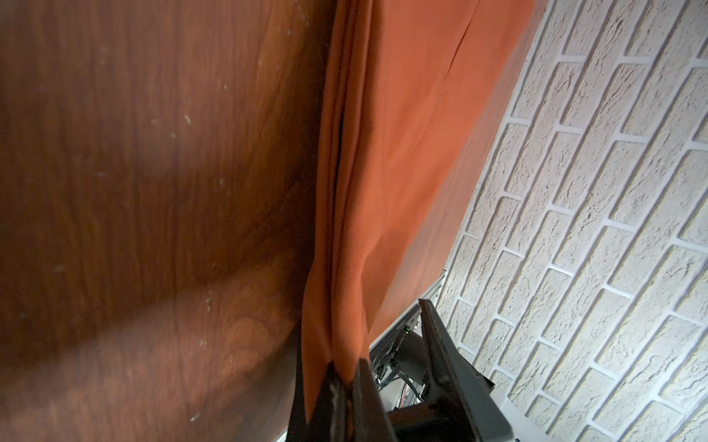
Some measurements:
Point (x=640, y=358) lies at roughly 47.5 centimeters from the camera.
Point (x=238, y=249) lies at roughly 10.8 centimeters from the camera.
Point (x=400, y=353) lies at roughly 39.3 centimeters from the camera.
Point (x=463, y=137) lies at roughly 32.4 centimeters from the camera.
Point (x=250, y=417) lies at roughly 16.5 centimeters from the camera.
